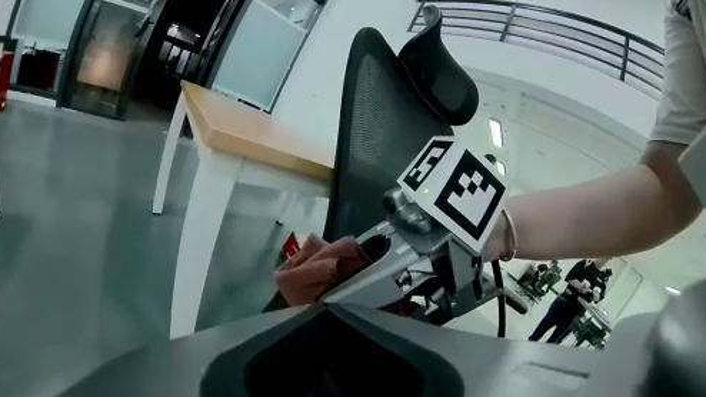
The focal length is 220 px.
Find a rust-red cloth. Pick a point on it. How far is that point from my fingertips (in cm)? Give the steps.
Where the fingertips would meet: pixel (342, 300), depth: about 11.0 cm
Rust-red cloth: pixel (323, 263), depth: about 17.9 cm
Forward = object depth - fingertip depth = 17.9 - 11.0 = 6.9 cm
Right of the fingertips: about -1.1 cm
Down from the fingertips: about 0.0 cm
Straight-line distance = sqrt(forward^2 + right^2 + down^2) = sqrt(6.9^2 + (-1.1)^2 + 0.0^2) = 7.0 cm
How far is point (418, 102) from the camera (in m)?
0.42
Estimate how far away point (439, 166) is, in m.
0.15
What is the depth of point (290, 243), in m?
1.29
